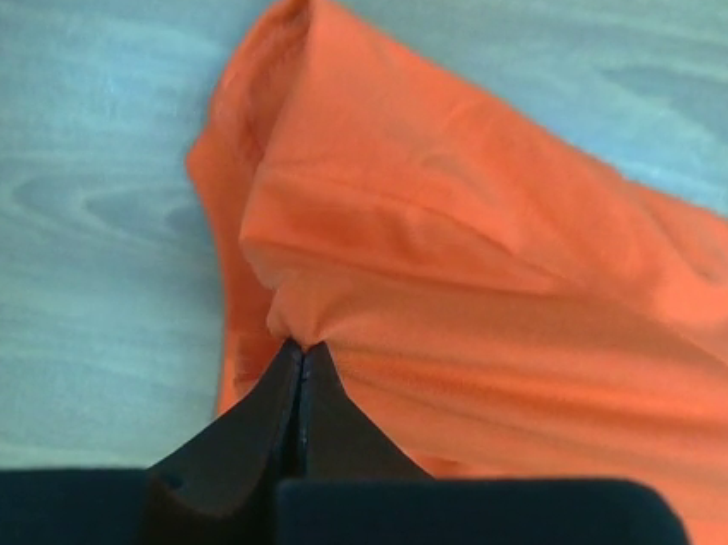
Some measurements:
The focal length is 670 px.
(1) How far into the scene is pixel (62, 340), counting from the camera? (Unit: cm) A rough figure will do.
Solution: 23 centimeters
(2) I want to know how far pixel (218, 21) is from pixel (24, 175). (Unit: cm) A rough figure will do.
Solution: 8 centimeters
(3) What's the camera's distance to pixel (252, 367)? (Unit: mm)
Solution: 231 millimeters
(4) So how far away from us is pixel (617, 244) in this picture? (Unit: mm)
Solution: 239 millimeters
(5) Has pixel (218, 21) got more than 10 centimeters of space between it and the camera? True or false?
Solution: true
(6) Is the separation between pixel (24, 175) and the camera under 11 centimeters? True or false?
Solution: false
